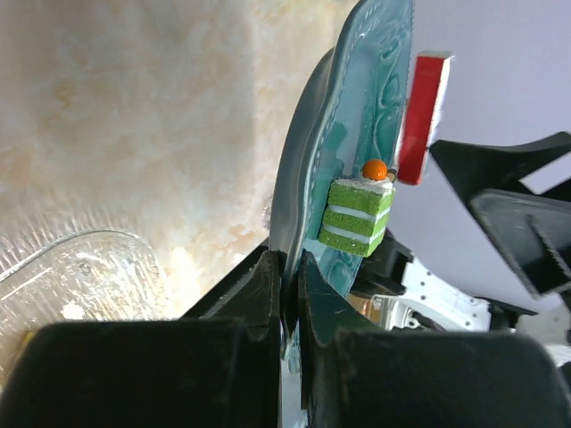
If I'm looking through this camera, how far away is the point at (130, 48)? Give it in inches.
8.6 inches
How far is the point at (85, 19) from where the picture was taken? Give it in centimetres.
19.1 centimetres
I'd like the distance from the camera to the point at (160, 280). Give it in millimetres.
290 millimetres
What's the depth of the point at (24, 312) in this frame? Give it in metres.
0.198 metres
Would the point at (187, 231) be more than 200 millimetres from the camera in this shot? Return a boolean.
true
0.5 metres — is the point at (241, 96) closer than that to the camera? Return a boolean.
true
